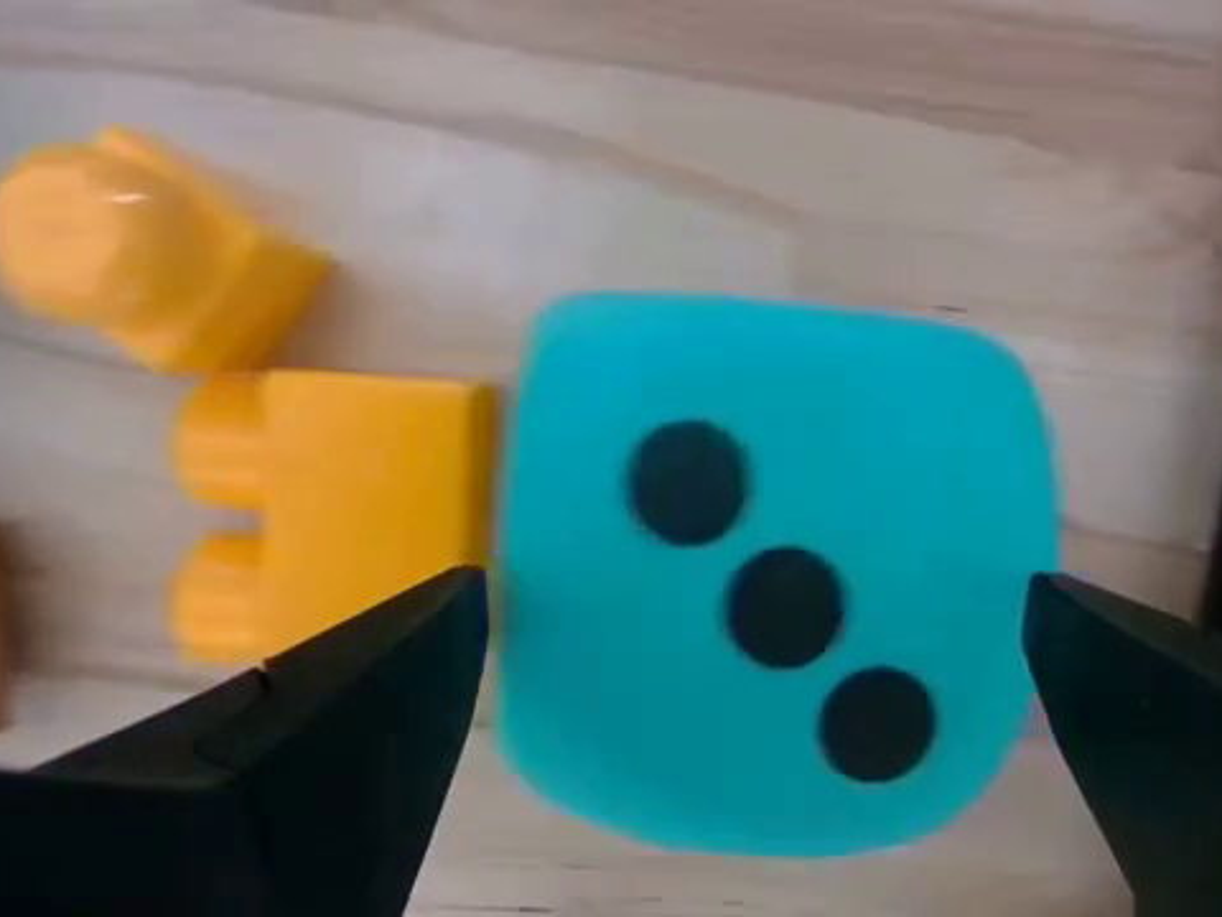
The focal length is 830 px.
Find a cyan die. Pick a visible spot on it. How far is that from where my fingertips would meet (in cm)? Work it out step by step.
Where the fingertips would meet: at (762, 602), depth: about 10.9 cm
Cyan die: at (775, 599), depth: about 11.3 cm
Forward = object depth - fingertip depth = 11.3 - 10.9 = 0.4 cm
Right of the fingertips: about 0.2 cm
Down from the fingertips: about 0.0 cm
Total distance = sqrt(forward^2 + right^2 + down^2) = sqrt(0.4^2 + 0.2^2 + 0.0^2) = 0.4 cm
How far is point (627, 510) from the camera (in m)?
0.112
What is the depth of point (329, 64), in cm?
17.5
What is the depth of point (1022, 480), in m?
0.118
